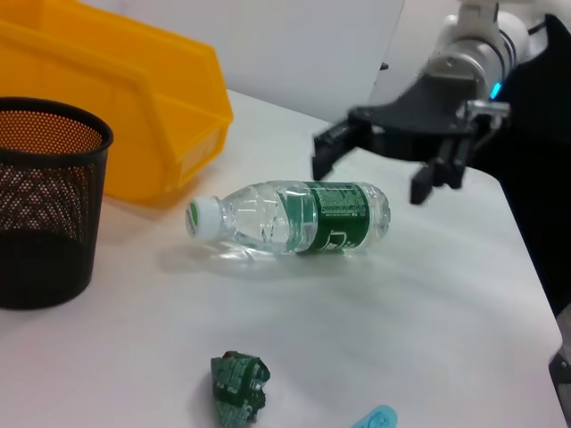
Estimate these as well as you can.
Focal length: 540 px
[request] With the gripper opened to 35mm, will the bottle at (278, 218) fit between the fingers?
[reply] no
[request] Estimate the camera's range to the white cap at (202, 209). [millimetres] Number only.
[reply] 400
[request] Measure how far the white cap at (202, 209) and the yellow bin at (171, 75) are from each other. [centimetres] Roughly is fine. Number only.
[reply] 19
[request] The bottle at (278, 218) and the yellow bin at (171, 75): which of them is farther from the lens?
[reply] yellow bin
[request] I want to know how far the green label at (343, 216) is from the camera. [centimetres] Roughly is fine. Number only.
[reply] 44
